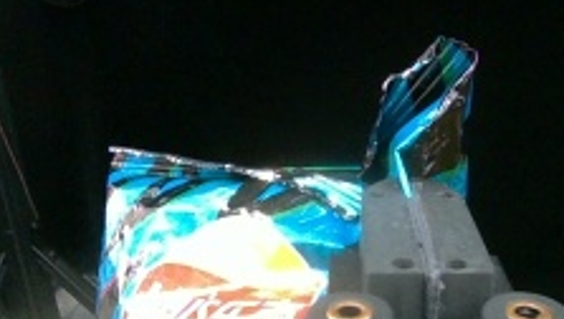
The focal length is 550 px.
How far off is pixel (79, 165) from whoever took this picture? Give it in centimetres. 153 cm
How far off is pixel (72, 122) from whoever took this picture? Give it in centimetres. 148 cm
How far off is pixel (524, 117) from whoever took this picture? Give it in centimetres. 111 cm
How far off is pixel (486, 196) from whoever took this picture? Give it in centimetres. 120 cm
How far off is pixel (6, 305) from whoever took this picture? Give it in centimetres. 150 cm
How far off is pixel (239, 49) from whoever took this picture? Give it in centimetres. 126 cm
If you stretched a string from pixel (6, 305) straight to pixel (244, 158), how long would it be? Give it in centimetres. 74 cm
